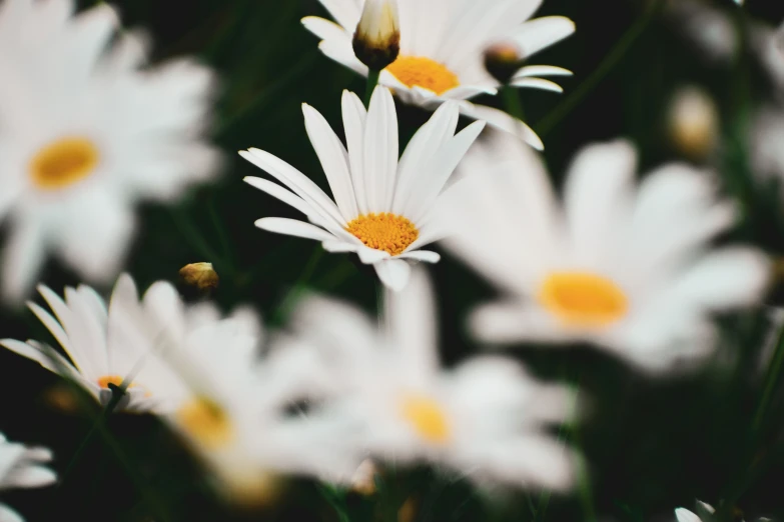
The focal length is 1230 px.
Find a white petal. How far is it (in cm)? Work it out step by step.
Position in the image: (331, 161)
Edge pixels: (306, 104), (353, 217)
Size in pixels = sqrt((353 - 306)^2 + (217 - 104)^2) = 122 px
Real size: about 2.0 cm
Distance = focal length * real size / size in pixels = 1230 * 2.0 / 122 = 20.2 cm
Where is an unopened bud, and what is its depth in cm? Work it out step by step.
Position in the image: (693, 123)
Edge pixels: (690, 87), (698, 160)
Size in pixels = sqrt((698 - 690)^2 + (160 - 87)^2) = 73 px
Real size: about 1.8 cm
Distance = focal length * real size / size in pixels = 1230 * 1.8 / 73 = 30.3 cm
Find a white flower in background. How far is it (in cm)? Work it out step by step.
Position in the image: (601, 253)
Edge pixels: (445, 214), (760, 292)
Size in pixels = sqrt((760 - 445)^2 + (292 - 214)^2) = 325 px
Real size: about 5.1 cm
Distance = focal length * real size / size in pixels = 1230 * 5.1 / 325 = 19.3 cm
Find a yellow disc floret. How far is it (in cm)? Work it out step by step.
Position in the image: (583, 298)
Edge pixels: (540, 290), (627, 307)
Size in pixels = sqrt((627 - 540)^2 + (307 - 290)^2) = 89 px
Real size: about 1.4 cm
Distance = focal length * real size / size in pixels = 1230 * 1.4 / 89 = 19.3 cm
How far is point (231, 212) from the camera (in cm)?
29.2
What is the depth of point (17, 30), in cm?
20.2
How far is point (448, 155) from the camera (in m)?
0.199
